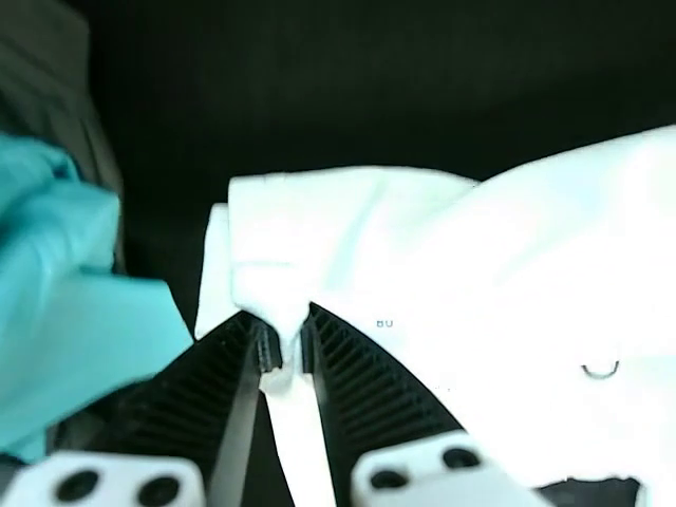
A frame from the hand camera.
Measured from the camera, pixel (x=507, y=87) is 17.0 cm away.
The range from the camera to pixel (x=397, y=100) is 17.4 cm.
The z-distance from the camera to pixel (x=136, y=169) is 18.9 cm.
